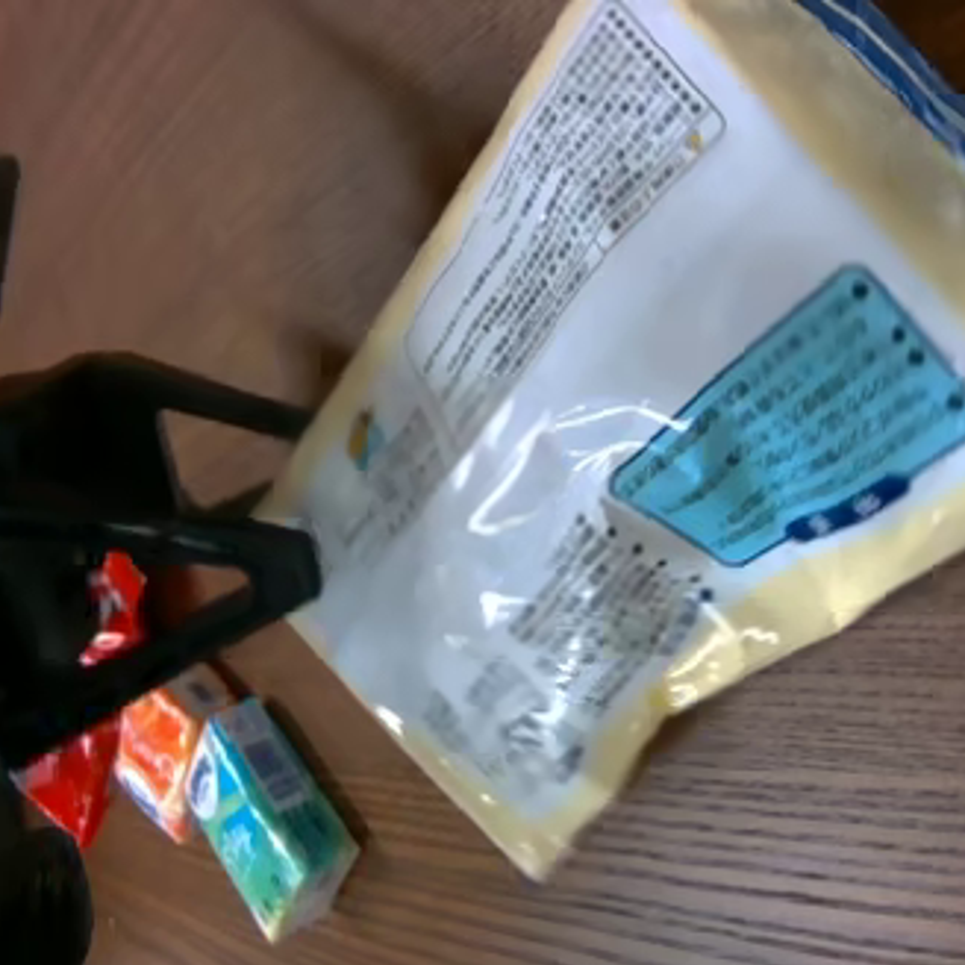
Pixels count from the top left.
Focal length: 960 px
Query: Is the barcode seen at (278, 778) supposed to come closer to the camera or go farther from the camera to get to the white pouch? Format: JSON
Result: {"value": "closer"}
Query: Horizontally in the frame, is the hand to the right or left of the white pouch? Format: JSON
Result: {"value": "left"}
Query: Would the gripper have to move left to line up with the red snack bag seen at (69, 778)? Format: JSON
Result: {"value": true}
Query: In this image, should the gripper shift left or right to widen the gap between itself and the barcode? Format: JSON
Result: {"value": "right"}
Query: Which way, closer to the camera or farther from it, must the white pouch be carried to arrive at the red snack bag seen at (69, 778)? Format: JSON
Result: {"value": "farther"}
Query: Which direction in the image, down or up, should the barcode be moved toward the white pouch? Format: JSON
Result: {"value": "up"}
